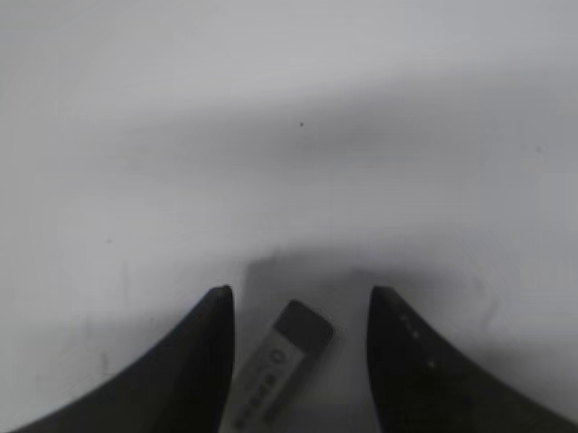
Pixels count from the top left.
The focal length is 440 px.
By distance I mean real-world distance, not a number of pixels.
Q: Distance, the spot at (13, 22) to the spot at (192, 319)?
A: 148 millimetres
Q: Distance, the spot at (32, 194) to the spot at (424, 155)?
A: 137 millimetres
Q: Distance, the spot at (236, 401) to the spot at (135, 243)?
A: 61 millimetres
Q: What's the camera depth reading for the spot at (32, 194)?
A: 161 millimetres
Q: The spot at (361, 175) — depth?
A: 142 millimetres
Q: I need to know which is nearer the camera, the spot at (13, 22) or the spot at (424, 155).
A: the spot at (424, 155)
Q: Can you tell me whether the spot at (135, 243) or the spot at (192, 319) is closer to the camera?
A: the spot at (192, 319)
Q: Along the viewing direction, how far away is the spot at (236, 401)?
A: 132 millimetres
